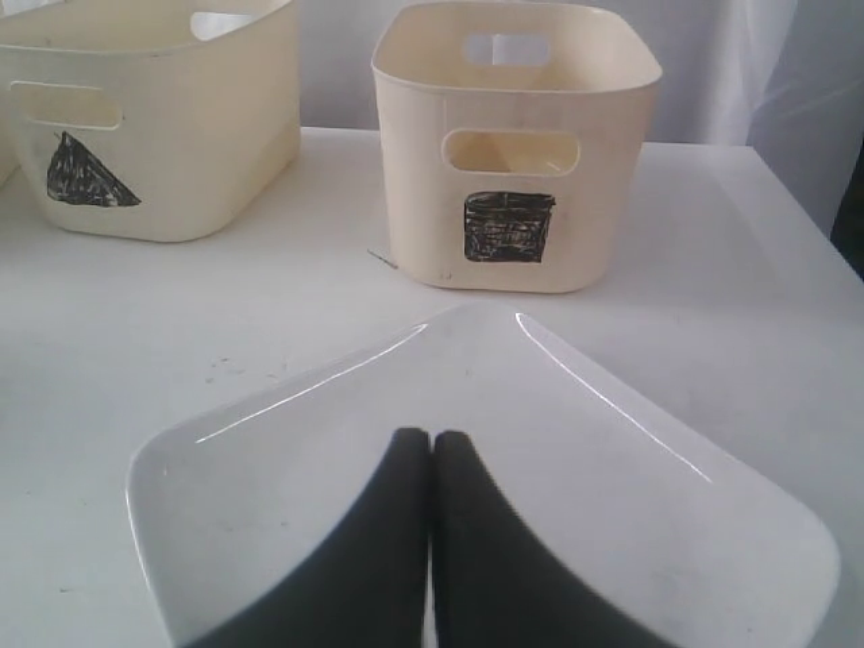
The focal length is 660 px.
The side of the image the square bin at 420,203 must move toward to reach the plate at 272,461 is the left.
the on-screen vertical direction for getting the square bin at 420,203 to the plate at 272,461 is down
